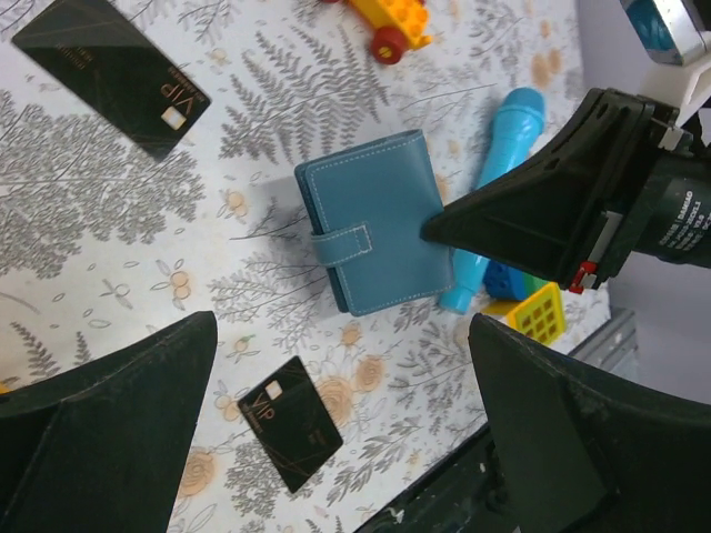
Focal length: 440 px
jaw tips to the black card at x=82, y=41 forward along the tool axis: 15 cm
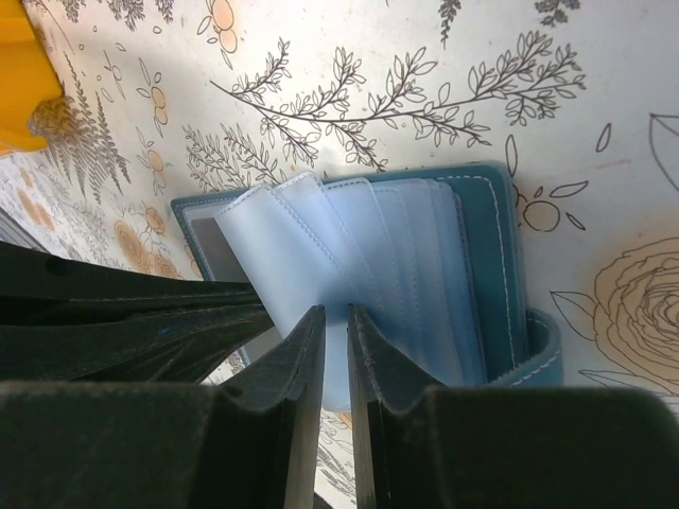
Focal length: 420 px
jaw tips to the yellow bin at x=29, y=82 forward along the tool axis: 13 cm
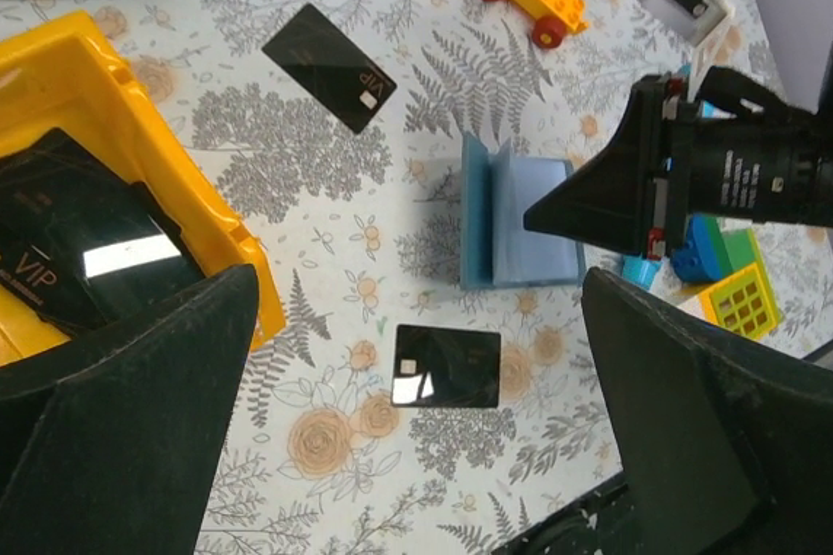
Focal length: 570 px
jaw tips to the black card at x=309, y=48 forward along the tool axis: 25 cm
